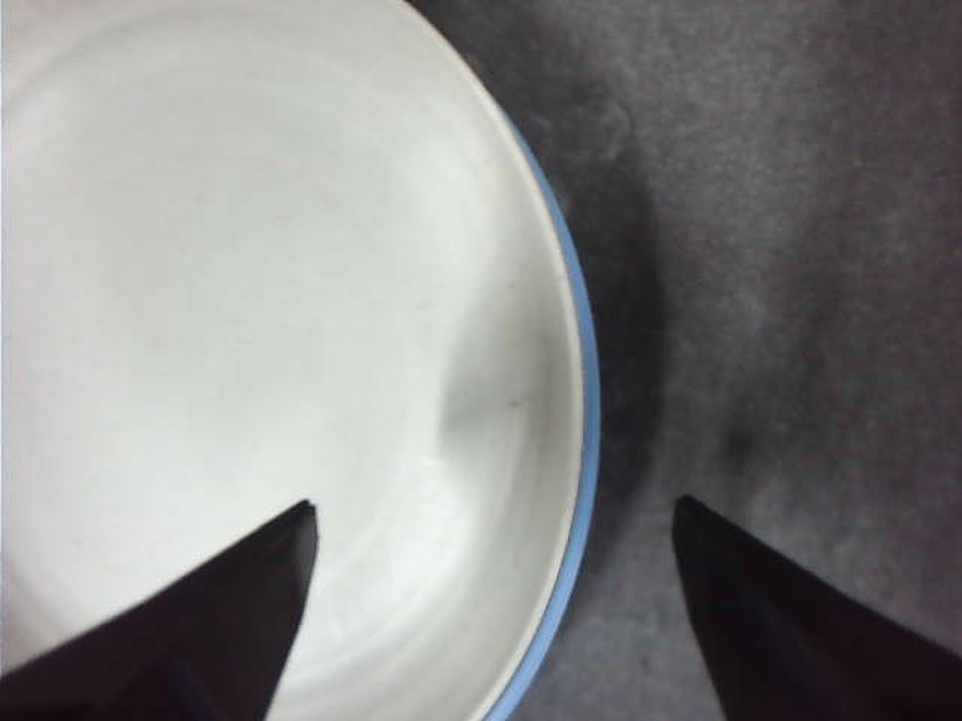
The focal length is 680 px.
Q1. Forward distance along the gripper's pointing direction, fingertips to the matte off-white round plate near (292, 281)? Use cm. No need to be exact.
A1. 7 cm

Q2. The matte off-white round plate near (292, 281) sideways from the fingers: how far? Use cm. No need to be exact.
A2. left: 5 cm

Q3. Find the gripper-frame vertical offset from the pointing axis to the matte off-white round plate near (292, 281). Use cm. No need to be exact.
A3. up: 3 cm

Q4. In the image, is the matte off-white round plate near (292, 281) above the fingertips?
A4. yes

